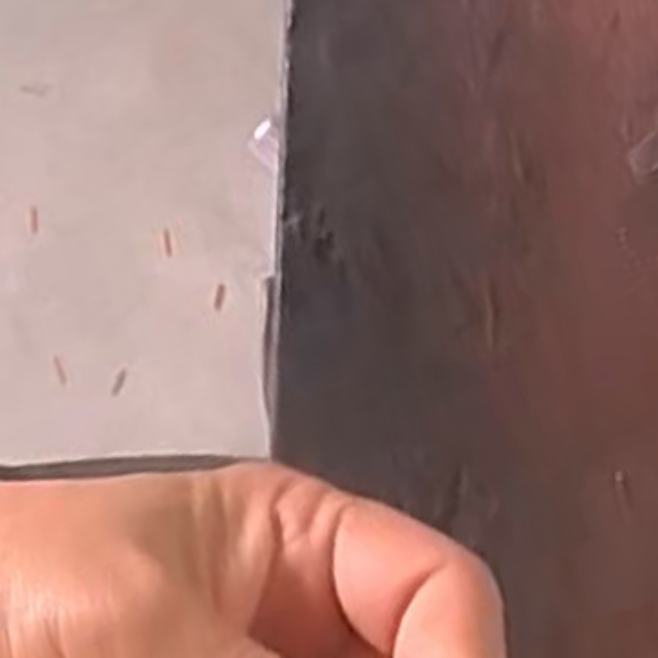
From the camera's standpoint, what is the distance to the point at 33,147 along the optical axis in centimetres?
110.7

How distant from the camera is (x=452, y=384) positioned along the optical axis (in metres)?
0.311

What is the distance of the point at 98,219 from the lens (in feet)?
3.559

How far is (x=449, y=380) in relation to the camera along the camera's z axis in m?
0.311

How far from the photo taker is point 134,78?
3.649 ft

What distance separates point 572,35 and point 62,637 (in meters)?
0.201

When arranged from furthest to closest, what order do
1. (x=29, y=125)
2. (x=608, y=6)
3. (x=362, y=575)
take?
1. (x=29, y=125)
2. (x=608, y=6)
3. (x=362, y=575)

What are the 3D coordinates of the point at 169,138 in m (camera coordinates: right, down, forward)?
(-0.130, -0.156, 1.096)

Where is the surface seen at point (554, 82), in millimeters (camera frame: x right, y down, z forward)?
(56, -61, 328)

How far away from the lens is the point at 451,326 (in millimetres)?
314

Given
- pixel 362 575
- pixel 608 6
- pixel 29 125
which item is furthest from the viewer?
pixel 29 125

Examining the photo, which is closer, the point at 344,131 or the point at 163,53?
the point at 344,131

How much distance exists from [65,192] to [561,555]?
0.853 metres

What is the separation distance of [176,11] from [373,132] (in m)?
0.839

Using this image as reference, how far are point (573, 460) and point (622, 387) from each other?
0.068 ft

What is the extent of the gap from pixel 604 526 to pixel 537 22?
12.6cm

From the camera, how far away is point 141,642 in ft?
0.655

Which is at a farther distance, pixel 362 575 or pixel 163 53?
pixel 163 53

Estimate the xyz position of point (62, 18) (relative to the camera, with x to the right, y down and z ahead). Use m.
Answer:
(-0.225, -0.262, 1.135)

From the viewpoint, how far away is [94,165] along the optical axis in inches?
43.25

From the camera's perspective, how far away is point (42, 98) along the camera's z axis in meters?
1.120

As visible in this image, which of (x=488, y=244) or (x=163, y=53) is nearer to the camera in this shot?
(x=488, y=244)

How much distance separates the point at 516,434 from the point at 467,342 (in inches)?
0.96
